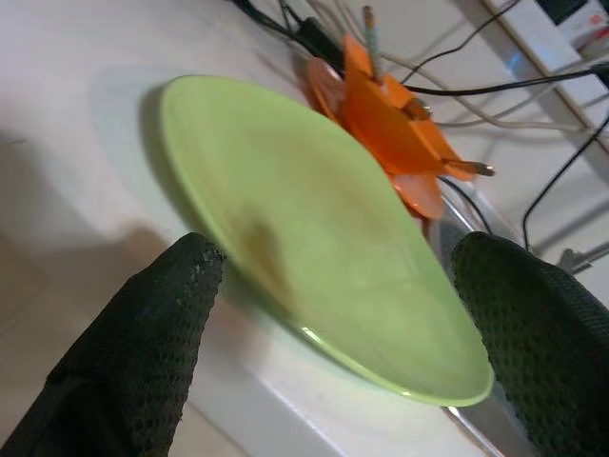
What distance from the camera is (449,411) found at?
21.5 cm

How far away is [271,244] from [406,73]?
48.9cm

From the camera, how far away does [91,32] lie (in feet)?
0.673

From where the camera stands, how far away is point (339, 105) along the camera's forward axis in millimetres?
408

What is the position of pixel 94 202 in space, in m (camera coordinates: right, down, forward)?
(-0.079, -0.010, 0.143)

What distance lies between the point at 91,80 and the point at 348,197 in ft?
0.589

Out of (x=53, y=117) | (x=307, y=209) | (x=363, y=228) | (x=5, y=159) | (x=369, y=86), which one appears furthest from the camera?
(x=369, y=86)

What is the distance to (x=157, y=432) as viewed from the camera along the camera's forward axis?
6.6cm

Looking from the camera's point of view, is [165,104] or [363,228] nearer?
[165,104]

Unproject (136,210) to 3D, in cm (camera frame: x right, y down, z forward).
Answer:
(-6.8, -0.8, 15.3)

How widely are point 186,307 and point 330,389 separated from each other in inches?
4.40

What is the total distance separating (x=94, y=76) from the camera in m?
0.184

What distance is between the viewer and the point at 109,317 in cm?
6.5

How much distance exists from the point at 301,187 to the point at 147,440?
19.3 cm

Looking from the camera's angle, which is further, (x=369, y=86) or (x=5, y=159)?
(x=369, y=86)

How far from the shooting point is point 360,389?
0.180m

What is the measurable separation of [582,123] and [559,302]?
0.624 meters

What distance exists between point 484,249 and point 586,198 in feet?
2.131

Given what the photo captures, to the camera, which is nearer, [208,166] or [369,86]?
[208,166]

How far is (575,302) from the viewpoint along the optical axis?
65mm

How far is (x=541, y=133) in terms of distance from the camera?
57.9 cm

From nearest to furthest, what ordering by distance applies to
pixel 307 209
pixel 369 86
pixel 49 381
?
pixel 49 381, pixel 307 209, pixel 369 86

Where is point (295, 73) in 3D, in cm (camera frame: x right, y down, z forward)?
(-1.2, -17.2, 42.0)
